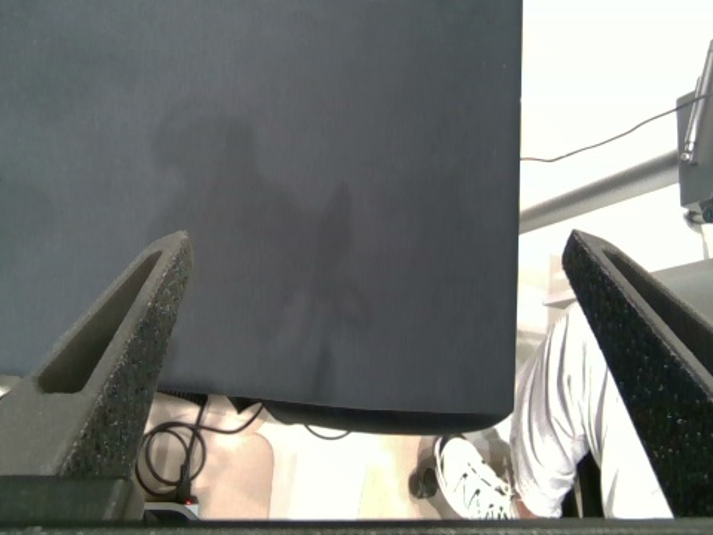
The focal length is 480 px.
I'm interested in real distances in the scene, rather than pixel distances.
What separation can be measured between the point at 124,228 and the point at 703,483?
295 mm

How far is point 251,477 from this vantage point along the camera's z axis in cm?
97.5

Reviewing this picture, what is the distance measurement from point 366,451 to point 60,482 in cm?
108.7

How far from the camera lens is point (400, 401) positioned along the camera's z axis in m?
0.345

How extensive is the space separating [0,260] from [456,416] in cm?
32.2

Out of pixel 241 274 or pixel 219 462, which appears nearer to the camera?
pixel 241 274

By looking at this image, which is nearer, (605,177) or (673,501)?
(673,501)

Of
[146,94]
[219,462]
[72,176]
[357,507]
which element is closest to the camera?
[72,176]

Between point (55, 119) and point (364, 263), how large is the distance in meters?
0.218

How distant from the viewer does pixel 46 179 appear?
276mm

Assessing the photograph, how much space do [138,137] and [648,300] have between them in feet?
0.968

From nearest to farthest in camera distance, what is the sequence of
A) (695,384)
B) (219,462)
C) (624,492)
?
(695,384) < (624,492) < (219,462)

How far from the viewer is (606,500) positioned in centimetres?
78.1

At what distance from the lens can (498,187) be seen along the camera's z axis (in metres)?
0.405

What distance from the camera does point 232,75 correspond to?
1.090 feet

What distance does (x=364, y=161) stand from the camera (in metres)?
0.362

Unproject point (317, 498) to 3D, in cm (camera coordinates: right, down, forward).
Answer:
(-8.5, 49.1, 101.8)

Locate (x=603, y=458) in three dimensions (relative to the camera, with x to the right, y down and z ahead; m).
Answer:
(0.393, 0.305, 0.784)

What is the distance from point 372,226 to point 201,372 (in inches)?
6.15

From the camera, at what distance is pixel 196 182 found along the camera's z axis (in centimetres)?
31.1

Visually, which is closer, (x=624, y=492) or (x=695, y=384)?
(x=695, y=384)

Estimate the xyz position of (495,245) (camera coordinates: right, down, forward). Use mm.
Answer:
(111, -17, 394)

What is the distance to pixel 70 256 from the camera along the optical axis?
27.5 centimetres
